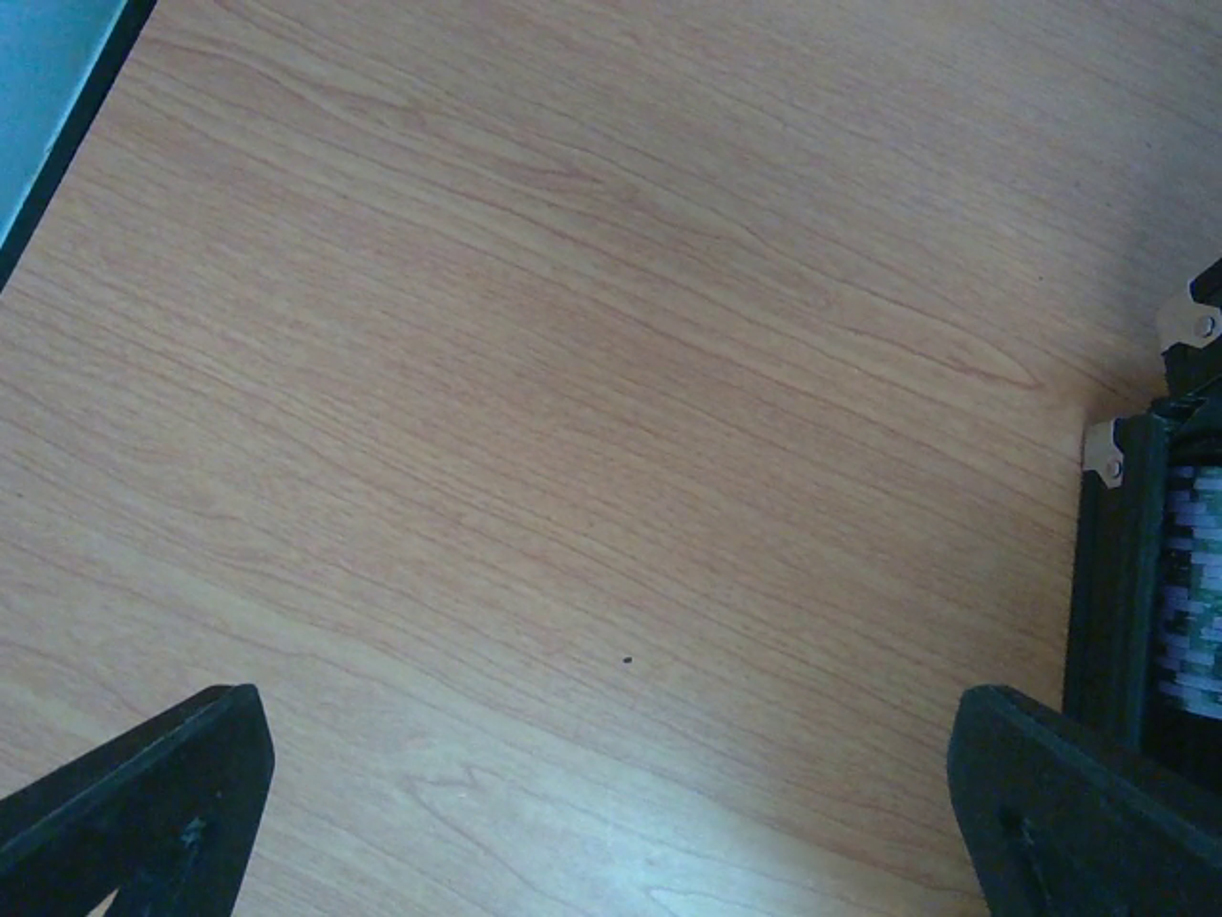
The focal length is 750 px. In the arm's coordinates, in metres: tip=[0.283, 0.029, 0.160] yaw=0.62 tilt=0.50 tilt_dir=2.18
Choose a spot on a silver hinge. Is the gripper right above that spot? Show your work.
Silver hinge: at (1100, 453)
Going straight down, the gripper lands at: (605, 598)
Gap right in the picture ≈ 0.156 m
Gap up in the picture ≈ 0.047 m
Picture right, in the arm's axes = (cos(yaw), sin(yaw)) = (cos(0.62), sin(0.62)) = (0.814, 0.581)
Picture up, in the arm's axes = (-sin(yaw), cos(yaw)) = (-0.581, 0.814)
Move = gap right × picture right + gap up × picture up = 0.156 × (0.814, 0.581) + 0.047 × (-0.581, 0.814) = (0.100, 0.129) m
Target = tip + move = (0.283, 0.029) + (0.100, 0.129) = (0.383, 0.158) m
Length of the move = √(0.100² + 0.129²) = 0.163 m
Lined up (within 0.02 m)? 0.163 ≥ 0.02, so no
